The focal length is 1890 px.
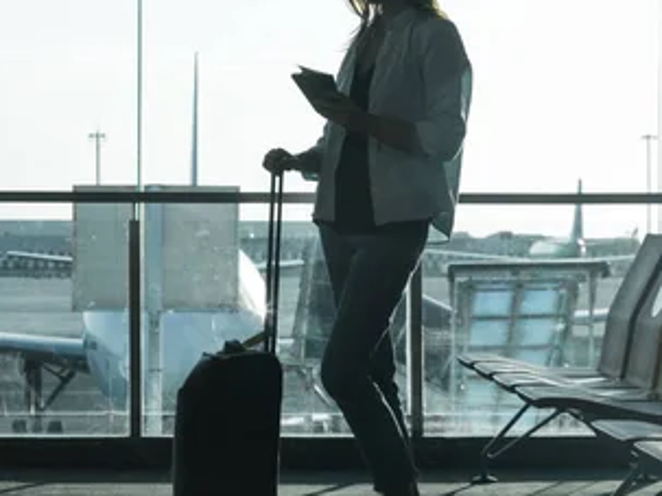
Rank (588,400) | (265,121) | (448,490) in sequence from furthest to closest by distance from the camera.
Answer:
(265,121), (448,490), (588,400)

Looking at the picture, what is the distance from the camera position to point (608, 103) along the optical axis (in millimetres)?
8681

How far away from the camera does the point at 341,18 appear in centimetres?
880

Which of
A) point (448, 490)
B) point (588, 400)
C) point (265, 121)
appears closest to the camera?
point (588, 400)

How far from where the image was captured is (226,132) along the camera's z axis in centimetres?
821

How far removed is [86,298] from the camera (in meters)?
6.15

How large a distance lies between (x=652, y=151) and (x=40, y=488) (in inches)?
158

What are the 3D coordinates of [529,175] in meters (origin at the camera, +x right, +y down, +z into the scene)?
(0.87, -0.32, 8.30)

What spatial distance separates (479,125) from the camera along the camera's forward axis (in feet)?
27.4

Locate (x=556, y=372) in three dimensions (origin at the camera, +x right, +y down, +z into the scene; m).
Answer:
(0.63, 0.35, 5.33)

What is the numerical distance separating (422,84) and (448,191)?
0.83 ft

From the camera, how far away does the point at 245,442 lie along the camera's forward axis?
4.29 m

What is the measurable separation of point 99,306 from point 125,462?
0.52 m

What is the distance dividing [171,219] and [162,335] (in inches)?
15.0

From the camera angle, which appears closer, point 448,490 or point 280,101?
point 448,490

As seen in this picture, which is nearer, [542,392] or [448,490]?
[542,392]

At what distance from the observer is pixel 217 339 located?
618 cm

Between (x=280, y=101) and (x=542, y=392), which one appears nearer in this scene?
(x=542, y=392)

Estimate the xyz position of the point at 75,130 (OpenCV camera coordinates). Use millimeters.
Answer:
(-1129, -521, 8307)

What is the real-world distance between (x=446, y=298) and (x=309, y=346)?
1.58ft

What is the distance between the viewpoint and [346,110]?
4.17 metres

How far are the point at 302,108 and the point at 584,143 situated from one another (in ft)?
4.26

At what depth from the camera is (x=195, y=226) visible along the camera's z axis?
20.3ft
